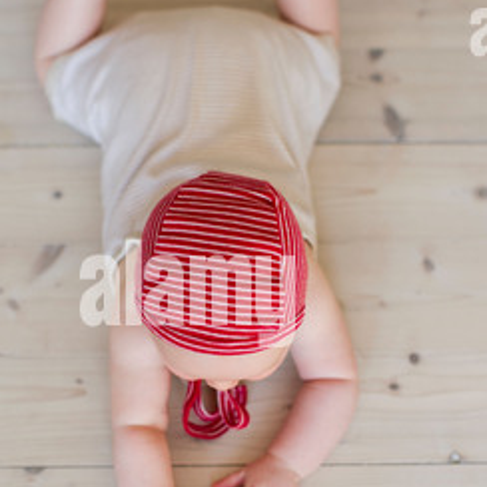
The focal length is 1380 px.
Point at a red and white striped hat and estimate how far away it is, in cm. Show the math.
Position in the image: (222, 266)
Opposite edges: (220, 354), (224, 172)
Span in the image = sqrt((224 - 220)^2 + (354 - 172)^2) = 182 px
Physical span: about 14.4 cm
Depth = focal length * physical span / span in the image = 1380 * 14.4 / 182 = 109.2 cm
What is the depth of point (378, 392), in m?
1.318
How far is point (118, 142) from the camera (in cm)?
131.0
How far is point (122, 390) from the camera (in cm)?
127.1
